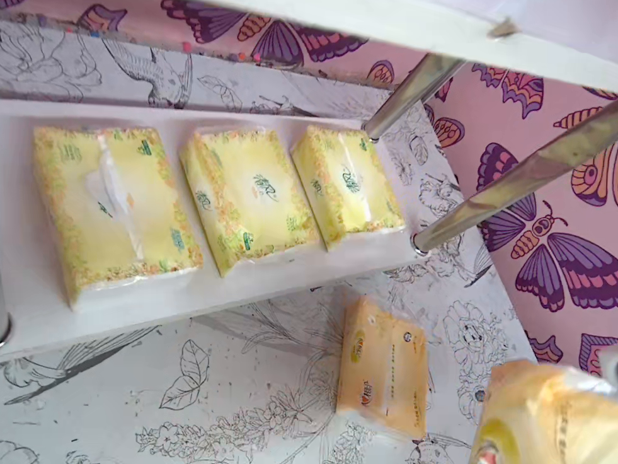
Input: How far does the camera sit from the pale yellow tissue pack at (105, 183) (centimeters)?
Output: About 30.9 cm
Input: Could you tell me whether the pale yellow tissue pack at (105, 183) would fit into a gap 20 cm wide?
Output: Yes
